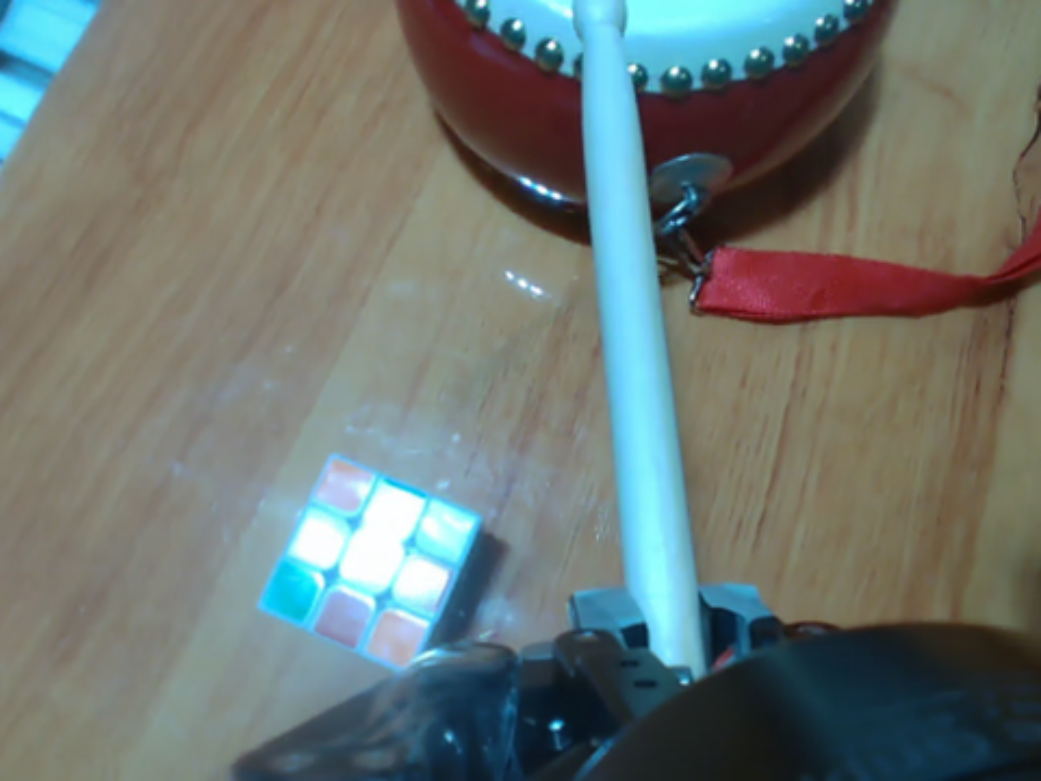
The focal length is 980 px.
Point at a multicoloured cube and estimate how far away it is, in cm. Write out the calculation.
Location: (365, 575)
Endpoints: (296, 530), (453, 599)
Apparent size = √((453 - 296)² + (599 - 530)²) = 171 px
True size ≈ 5.5 cm
Depth = focal length × true size / apparent size = 980 × 5.5 / 171 = 31.5 cm
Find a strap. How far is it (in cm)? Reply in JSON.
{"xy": [766, 285], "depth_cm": 37.7}
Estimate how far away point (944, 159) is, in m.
0.402
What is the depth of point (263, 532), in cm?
37.2
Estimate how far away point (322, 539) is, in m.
0.314
